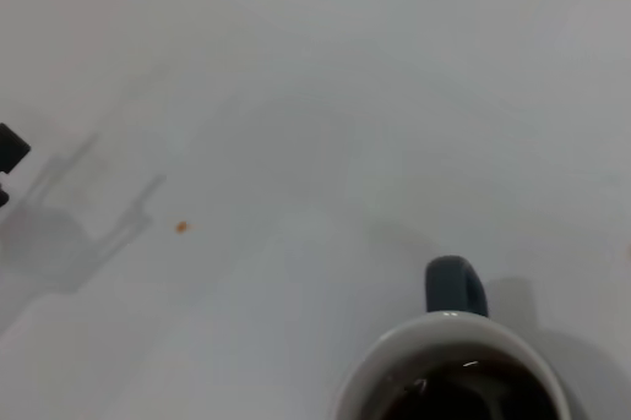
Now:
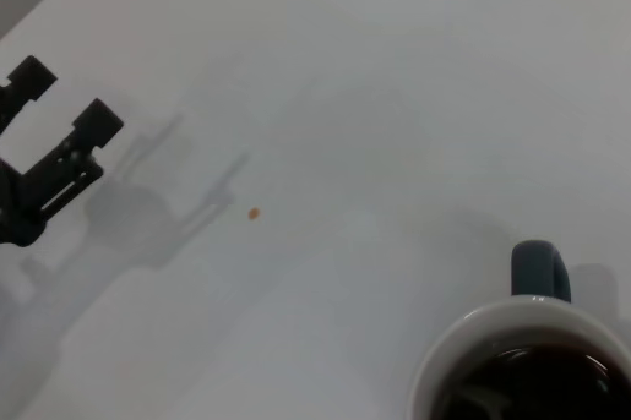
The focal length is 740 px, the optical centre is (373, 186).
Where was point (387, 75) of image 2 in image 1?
[309, 88]
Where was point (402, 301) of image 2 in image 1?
[327, 318]
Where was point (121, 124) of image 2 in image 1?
[28, 148]
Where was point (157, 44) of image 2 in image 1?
[72, 60]
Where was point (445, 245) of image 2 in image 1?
[369, 259]
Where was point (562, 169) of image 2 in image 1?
[482, 180]
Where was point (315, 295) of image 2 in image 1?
[238, 316]
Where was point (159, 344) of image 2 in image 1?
[76, 374]
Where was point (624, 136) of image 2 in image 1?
[540, 145]
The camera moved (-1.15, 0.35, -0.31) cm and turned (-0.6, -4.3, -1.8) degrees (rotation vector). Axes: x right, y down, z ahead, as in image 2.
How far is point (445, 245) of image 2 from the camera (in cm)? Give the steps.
Match in image 1: (369, 259)
Lens distortion: small
Corrected for the turn = (369, 259) rotated by (0.6, 4.3, 1.8) degrees = (422, 252)
Shift in x = 422 − 445 = -23 px
Pixels from centre = 422 − 373 = 49 px
Depth = (focal length × move right − pixels from centre × move ahead) ÷ shift = (740 × (-1.15) − 49 × (-0.31)) ÷ (-23) = (-851 − (-15.19)) ÷ (-23) = -835.81 ÷ (-23) = 36.3 cm
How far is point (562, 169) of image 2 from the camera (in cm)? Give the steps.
Match in image 1: (482, 180)
Lens distortion: small
Corrected for the turn = (482, 180) rotated by (0.6, 4.3, 1.8) degrees = (540, 176)
Shift in x = 540 − 562 = -22 px
Pixels from centre = 540 − 373 = 167 px
Depth = (focal length × move right − pixels from centre × move ahead) ÷ shift = (740 × (-1.15) − 167 × (-0.31)) ÷ (-22) = (-851 − (-51.77)) ÷ (-22) = -799.23 ÷ (-22) = 36.3 cm
